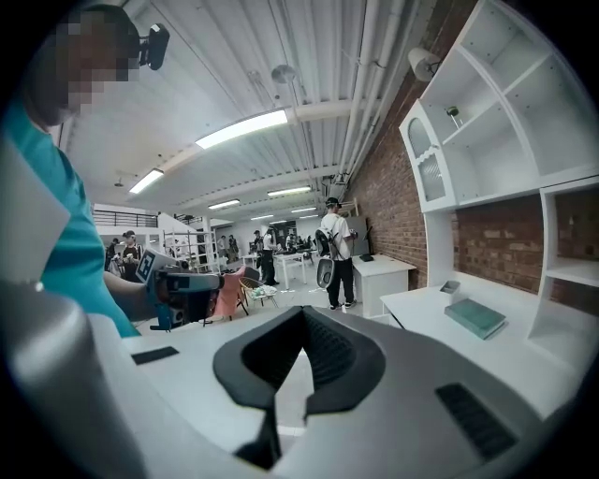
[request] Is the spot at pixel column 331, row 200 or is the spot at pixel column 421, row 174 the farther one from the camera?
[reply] the spot at pixel column 331, row 200
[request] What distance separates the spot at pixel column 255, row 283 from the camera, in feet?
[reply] approx. 7.0 feet
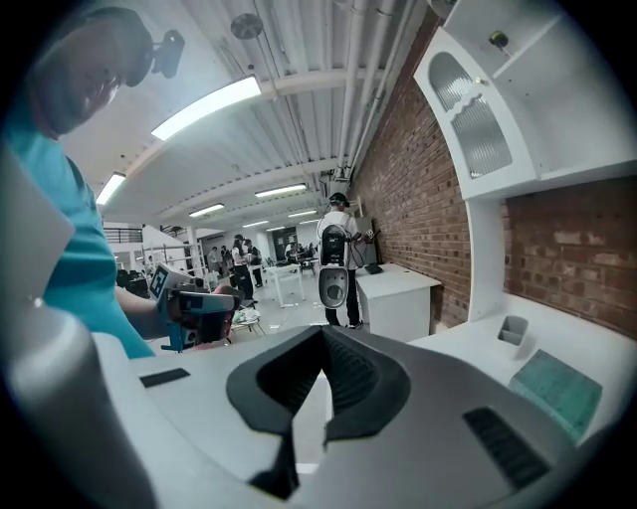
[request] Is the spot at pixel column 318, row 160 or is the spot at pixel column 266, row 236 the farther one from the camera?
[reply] the spot at pixel column 266, row 236
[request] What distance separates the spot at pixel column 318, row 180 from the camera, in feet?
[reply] approx. 12.1 feet
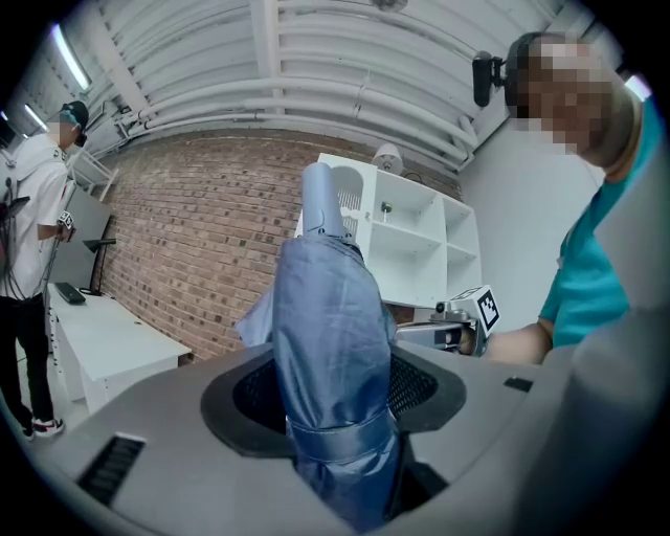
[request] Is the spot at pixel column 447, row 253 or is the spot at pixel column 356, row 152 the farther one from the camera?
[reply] the spot at pixel column 356, row 152
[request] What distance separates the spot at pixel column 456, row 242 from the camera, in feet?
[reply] approx. 3.0 feet
